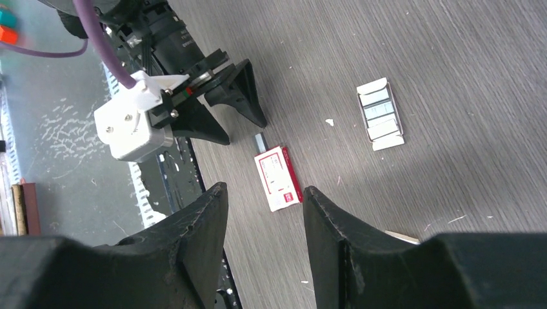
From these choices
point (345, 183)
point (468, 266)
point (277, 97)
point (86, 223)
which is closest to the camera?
point (468, 266)

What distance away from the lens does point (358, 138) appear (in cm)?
29.6

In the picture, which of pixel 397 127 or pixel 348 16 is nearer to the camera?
pixel 397 127

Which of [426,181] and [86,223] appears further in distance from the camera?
[86,223]

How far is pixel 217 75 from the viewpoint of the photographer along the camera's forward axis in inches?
9.69

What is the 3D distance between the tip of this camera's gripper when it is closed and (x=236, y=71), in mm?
159

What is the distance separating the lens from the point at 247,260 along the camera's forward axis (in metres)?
0.353

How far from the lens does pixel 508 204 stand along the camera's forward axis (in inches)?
9.42

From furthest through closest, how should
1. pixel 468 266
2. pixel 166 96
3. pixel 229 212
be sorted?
pixel 229 212
pixel 166 96
pixel 468 266

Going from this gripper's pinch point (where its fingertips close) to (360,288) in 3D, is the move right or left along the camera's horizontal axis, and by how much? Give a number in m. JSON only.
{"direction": "right", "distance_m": 0.022}

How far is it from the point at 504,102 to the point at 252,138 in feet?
0.834

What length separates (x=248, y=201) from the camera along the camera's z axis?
354 mm

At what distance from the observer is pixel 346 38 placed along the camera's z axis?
0.994 feet

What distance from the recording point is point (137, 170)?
442 millimetres

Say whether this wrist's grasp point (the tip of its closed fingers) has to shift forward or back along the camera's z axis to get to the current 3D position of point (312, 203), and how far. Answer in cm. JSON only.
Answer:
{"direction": "back", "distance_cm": 3.5}

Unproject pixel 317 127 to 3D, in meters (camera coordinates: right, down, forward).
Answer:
(0.054, -0.035, 0.316)

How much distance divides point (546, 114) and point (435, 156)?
0.087 meters

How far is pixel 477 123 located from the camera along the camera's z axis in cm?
25.0

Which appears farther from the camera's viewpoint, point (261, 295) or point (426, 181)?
point (261, 295)

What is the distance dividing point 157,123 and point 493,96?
284 mm

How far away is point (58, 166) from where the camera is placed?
0.541 metres

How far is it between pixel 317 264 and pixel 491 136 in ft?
0.776

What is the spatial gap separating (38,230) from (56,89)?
0.286m

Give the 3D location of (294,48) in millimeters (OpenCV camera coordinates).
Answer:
(29, -130, 330)

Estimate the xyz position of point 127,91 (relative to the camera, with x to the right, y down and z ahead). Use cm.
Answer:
(-10.0, -4.7, 19.3)

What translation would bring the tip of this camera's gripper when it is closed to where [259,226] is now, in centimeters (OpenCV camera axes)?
(-1.0, 6.7, 19.7)

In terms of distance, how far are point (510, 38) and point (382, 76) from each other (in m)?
0.106
